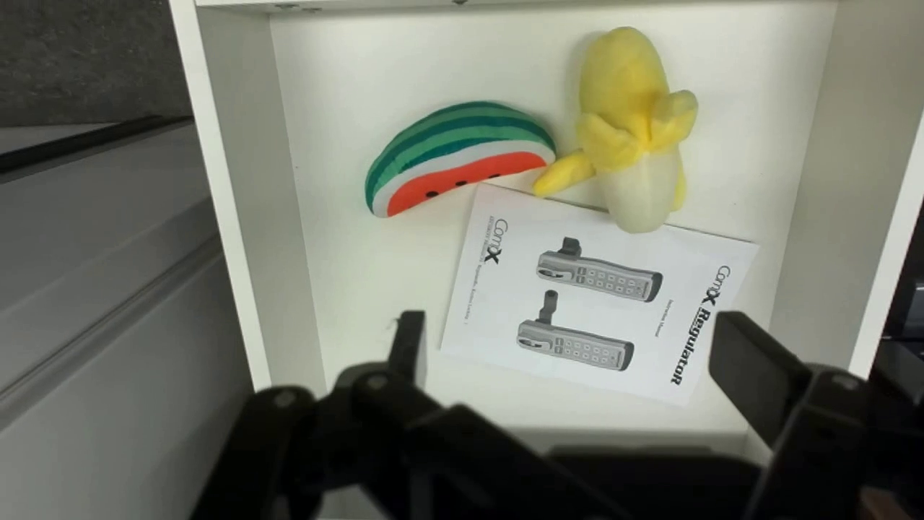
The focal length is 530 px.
Which one is closer to the lens, the white booklet or the watermelon slice, in this image?
Answer: The watermelon slice.
Which one is closer to the lens, the drawer or the banana toy, in this image?
Answer: The banana toy.
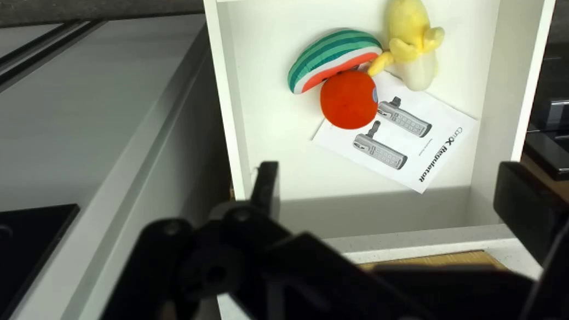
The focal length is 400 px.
Which one is closer to the lens, the yellow banana toy or the printed sheet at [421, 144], in this image?
Answer: The yellow banana toy.
